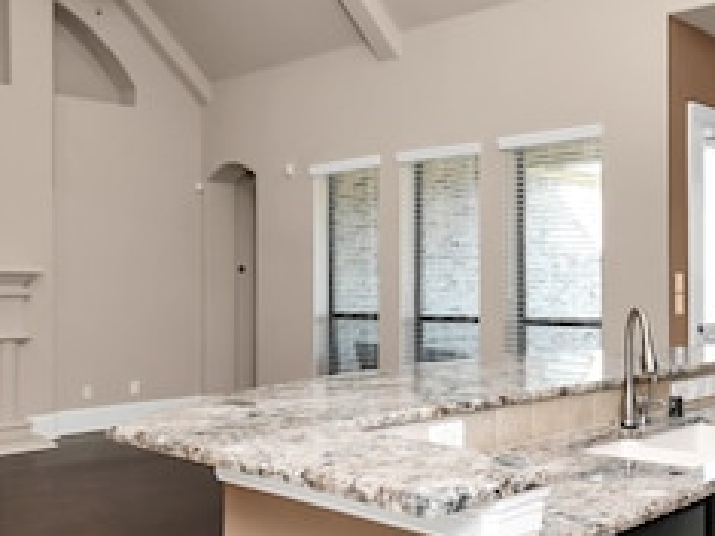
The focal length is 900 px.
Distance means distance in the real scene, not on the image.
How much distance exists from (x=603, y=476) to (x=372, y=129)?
5.34 metres

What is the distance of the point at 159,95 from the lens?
8.78 meters

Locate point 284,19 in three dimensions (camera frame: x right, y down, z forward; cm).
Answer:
(-52, -198, 744)

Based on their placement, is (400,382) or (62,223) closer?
(400,382)

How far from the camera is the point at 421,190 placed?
6.88 m

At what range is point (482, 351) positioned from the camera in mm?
6430

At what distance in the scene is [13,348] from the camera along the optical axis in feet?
25.3

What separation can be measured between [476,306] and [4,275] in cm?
369

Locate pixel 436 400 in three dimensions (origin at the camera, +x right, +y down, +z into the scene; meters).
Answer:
(0.20, 0.32, 2.21)

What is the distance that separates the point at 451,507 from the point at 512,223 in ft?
16.1

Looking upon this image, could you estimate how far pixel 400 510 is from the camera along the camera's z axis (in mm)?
1392

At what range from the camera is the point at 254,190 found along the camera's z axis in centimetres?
901

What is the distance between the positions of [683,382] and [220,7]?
5831mm

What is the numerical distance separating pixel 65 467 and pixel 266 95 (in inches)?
135

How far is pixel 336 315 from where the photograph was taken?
7808mm

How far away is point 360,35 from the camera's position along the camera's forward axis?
278 inches

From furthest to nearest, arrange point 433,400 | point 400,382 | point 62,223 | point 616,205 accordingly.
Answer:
point 62,223, point 616,205, point 400,382, point 433,400

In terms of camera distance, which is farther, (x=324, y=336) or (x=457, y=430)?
(x=324, y=336)

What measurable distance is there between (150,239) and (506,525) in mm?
7620

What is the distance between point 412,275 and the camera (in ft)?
22.8

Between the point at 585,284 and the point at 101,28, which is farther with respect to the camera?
the point at 101,28

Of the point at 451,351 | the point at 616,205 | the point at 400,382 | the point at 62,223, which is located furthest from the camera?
the point at 62,223

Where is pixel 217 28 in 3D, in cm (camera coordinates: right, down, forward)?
(-112, -204, 808)
